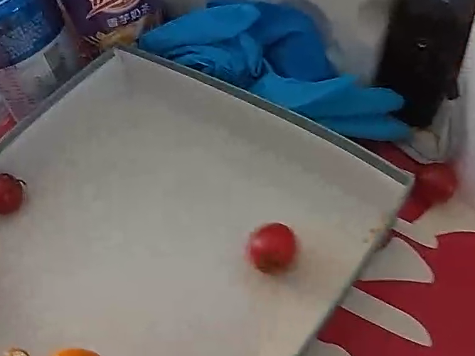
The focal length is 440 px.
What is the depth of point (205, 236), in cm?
21.8
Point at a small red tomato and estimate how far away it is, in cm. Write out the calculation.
Position in the image: (270, 249)
Opposite edges: (271, 223), (271, 273)
Apparent span = 273 - 223 = 50 px
Actual span ≈ 2.2 cm
Depth = focal length * actual span / apparent span = 440 * 2.2 / 50 = 19.4 cm
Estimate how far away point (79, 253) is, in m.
0.221
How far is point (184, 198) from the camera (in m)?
0.231
